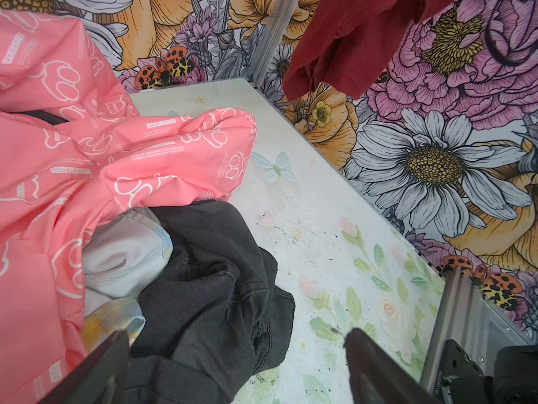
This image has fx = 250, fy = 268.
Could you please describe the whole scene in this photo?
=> Several pieces of fabric, including a pink printed one and a dark one, lie in a heap on a pale surface with a faded floral pattern. Walls covered in large, colourful flower illustrations stand behind it, with a red fabric item hanging near the top. Dark, blurry gripper parts show at the bottom edge.
The grey cloth seen at (219, 297) sideways from the fingers: how far in millimetres?
=> Left 19 millimetres.
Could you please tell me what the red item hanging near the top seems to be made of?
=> Fabric
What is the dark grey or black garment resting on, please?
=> It is resting on a pale surface decorated with leaves and flowers.
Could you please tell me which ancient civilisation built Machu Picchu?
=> Machu Picchu was built by the Inca civilisation.
